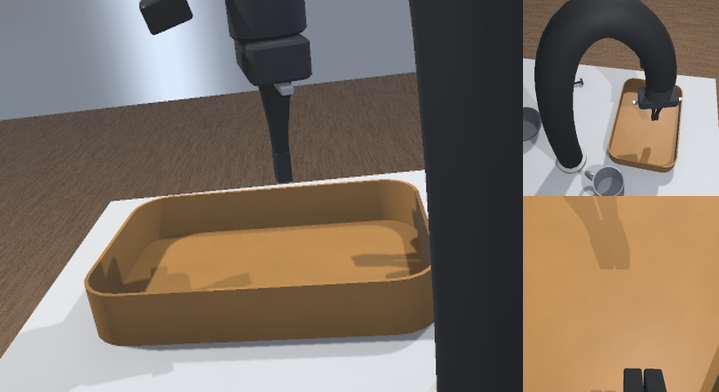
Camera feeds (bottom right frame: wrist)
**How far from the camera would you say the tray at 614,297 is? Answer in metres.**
roughly 0.25 metres

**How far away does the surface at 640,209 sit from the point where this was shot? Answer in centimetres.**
roughly 23 centimetres

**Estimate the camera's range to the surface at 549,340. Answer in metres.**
roughly 0.25 metres

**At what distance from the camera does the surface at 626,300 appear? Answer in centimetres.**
roughly 25 centimetres

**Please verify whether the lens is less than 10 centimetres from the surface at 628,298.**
no

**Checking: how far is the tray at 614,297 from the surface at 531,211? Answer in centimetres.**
roughly 9 centimetres

